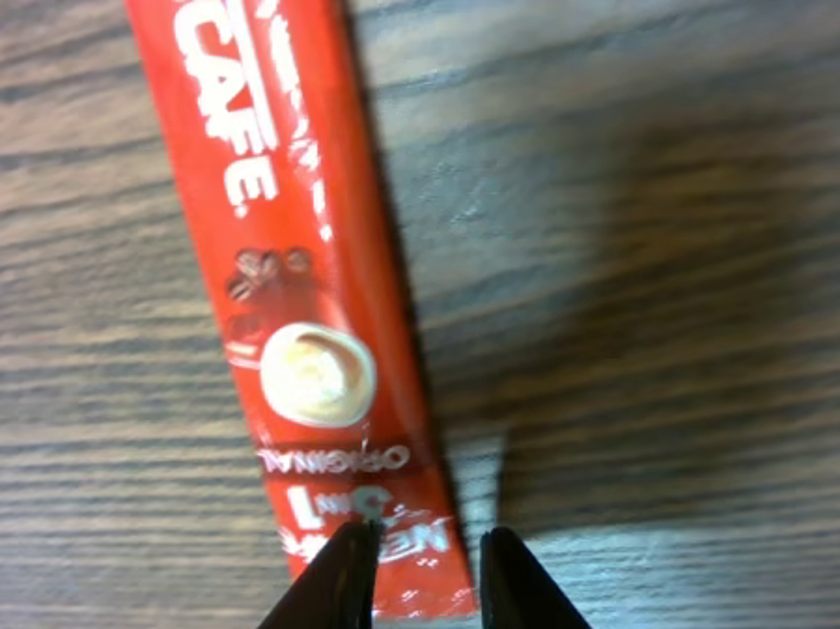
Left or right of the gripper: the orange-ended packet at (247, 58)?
Left.

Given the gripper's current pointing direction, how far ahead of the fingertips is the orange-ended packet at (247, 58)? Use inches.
0.5 in.

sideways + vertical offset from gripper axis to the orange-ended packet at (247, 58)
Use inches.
0.9 in left, 2.8 in up.

